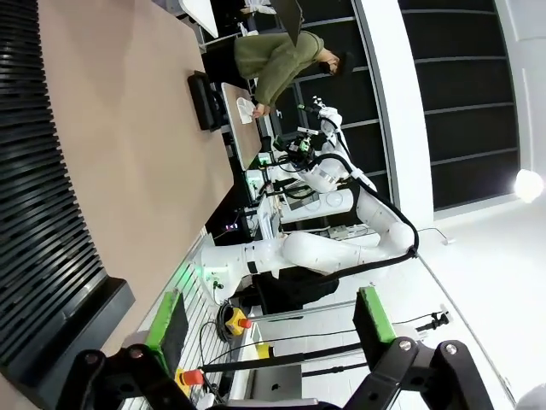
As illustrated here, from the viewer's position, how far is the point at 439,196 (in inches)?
191.16

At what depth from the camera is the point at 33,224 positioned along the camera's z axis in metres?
0.225

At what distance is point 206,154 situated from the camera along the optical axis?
87.3 centimetres

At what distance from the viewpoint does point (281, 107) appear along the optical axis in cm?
470.3

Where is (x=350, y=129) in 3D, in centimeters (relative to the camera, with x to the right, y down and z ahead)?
(124.2, -128.0, 472.7)

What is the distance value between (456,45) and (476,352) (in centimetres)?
444.4

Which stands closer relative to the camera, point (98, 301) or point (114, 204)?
point (98, 301)

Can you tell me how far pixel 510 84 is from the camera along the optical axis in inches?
156.22

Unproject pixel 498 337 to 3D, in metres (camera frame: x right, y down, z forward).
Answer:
(2.257, 1.277, 2.302)

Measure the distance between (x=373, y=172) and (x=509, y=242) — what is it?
2.515 meters

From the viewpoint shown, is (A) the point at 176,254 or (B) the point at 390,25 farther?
(B) the point at 390,25

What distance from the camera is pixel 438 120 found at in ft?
14.378

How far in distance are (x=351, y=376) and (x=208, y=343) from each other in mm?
2186

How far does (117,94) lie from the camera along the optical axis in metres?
0.441

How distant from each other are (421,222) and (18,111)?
5386 millimetres

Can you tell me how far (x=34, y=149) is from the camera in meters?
0.237

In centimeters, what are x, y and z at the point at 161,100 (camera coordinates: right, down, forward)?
(-24.3, -24.0, 62.2)

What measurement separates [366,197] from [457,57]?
4598 millimetres

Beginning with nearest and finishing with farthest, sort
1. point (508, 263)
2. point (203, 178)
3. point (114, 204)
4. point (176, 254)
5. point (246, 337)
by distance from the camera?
point (114, 204), point (176, 254), point (203, 178), point (246, 337), point (508, 263)

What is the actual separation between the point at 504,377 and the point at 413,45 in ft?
14.925

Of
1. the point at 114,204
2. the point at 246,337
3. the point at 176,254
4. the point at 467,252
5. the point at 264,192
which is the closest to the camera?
the point at 114,204

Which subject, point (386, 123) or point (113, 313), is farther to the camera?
point (386, 123)

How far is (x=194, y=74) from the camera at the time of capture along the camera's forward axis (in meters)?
0.812
